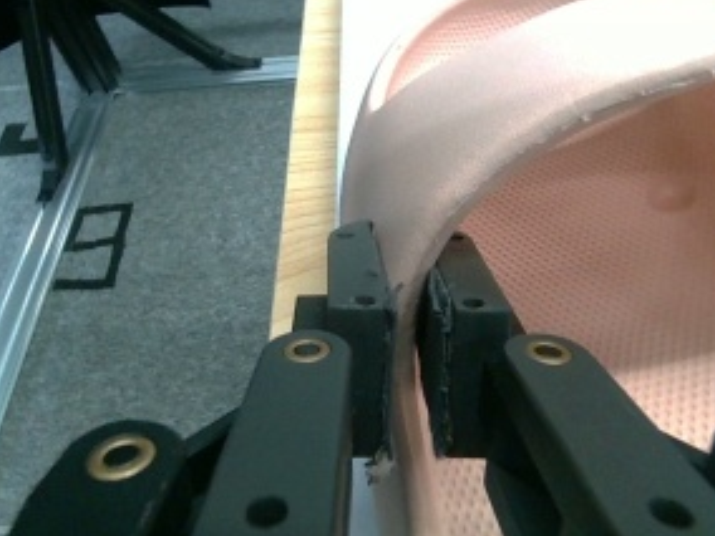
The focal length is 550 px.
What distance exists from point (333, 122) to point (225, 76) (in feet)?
3.794

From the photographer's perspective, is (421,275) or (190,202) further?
(190,202)

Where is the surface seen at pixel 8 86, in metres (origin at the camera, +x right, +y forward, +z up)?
(-0.846, 1.326, 0.439)

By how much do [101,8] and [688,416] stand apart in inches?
53.93

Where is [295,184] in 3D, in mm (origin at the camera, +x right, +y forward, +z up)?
(-25, 226, 34)

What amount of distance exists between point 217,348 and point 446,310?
0.868 metres

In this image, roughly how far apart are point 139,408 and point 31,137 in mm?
736

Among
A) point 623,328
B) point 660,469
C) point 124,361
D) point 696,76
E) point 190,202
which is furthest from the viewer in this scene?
point 190,202

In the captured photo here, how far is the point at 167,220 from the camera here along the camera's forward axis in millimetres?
1063

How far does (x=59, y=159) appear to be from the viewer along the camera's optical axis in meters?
1.113

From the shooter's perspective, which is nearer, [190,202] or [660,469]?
[660,469]

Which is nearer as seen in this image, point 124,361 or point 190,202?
point 124,361

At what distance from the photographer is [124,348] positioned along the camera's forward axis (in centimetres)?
91.9

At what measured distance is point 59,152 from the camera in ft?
3.643

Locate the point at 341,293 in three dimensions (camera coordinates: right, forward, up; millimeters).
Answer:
(-3, 85, -4)

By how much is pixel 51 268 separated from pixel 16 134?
0.415m

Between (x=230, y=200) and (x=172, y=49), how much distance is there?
1.734 feet

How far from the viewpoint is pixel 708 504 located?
50 millimetres

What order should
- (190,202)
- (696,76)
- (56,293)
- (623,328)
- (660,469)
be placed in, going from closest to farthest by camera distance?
(660,469) → (696,76) → (623,328) → (56,293) → (190,202)

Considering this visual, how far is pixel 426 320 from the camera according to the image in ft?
0.302

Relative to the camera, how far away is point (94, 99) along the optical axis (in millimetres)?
1274

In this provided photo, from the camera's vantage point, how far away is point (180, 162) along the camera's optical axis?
3.762 ft

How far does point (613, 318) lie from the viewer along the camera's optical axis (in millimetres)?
172
